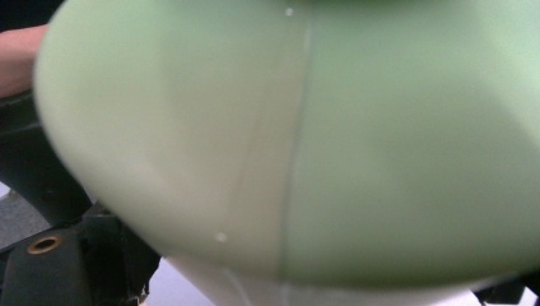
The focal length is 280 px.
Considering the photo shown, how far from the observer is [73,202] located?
0.370 m

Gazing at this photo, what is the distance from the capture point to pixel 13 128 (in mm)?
269

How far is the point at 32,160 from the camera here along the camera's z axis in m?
0.303

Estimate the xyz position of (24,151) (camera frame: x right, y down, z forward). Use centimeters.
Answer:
(-26.0, -0.3, 29.2)

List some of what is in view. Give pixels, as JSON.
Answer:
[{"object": "green bottle", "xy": [306, 139]}]

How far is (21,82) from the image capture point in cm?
26.2

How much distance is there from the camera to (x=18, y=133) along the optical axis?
0.894 feet

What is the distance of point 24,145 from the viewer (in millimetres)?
287

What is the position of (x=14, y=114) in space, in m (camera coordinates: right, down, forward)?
(-0.248, -0.039, 0.268)

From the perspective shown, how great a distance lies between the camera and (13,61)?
248 millimetres

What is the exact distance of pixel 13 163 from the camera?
0.298 m
